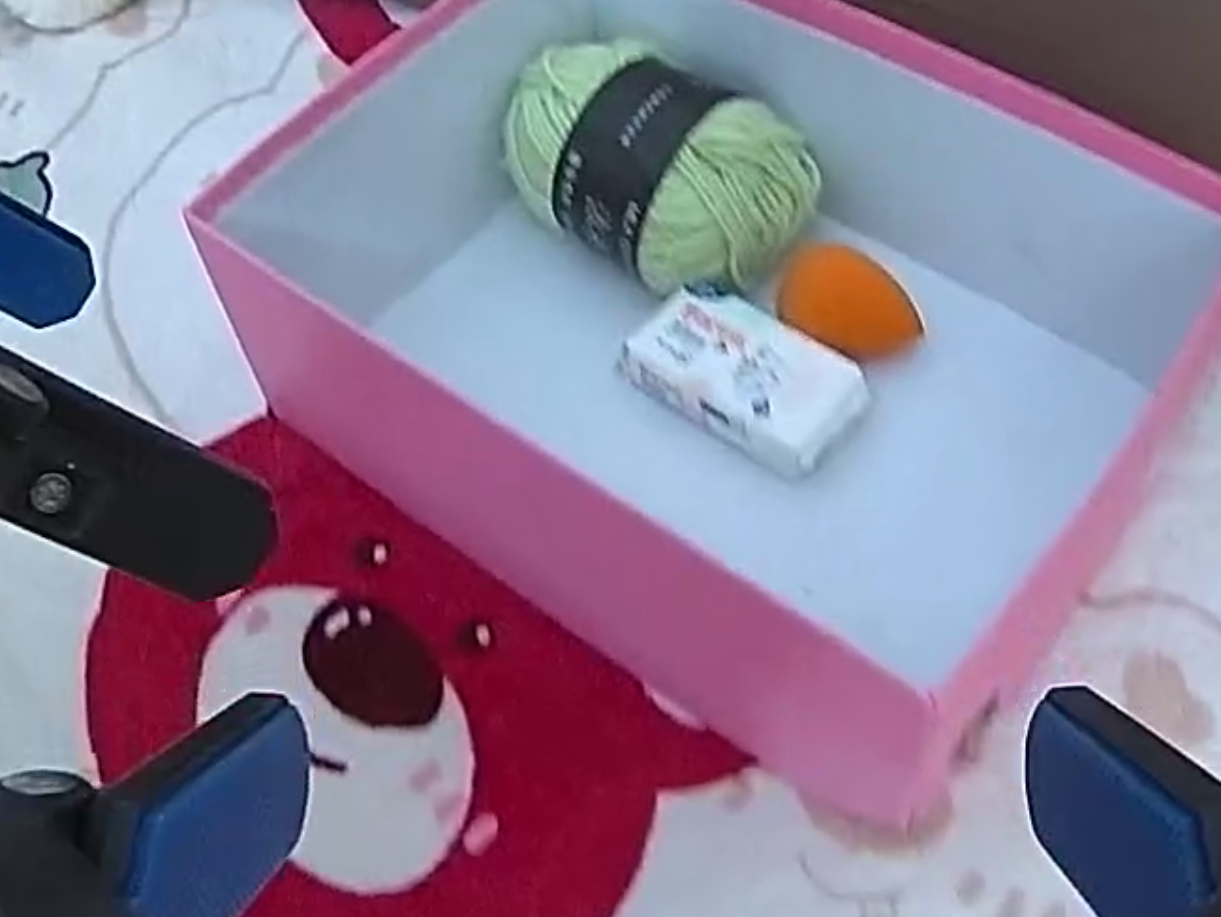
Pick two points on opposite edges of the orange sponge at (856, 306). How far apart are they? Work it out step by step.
Physical span ≈ 5.5 cm
Endpoints: (785, 265), (917, 341)
Span in pixels = √((917 − 785)² + (341 − 265)²) = 152 px
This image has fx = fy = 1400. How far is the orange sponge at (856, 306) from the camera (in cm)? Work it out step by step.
Depth = focal length × physical span / span in pixels = 1400 × 5.5 / 152 = 50.7 cm
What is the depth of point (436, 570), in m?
0.47
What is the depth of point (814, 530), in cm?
47.1
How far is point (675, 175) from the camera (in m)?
0.49
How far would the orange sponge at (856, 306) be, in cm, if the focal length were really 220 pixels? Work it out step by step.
Depth = focal length × physical span / span in pixels = 220 × 5.5 / 152 = 8.0 cm
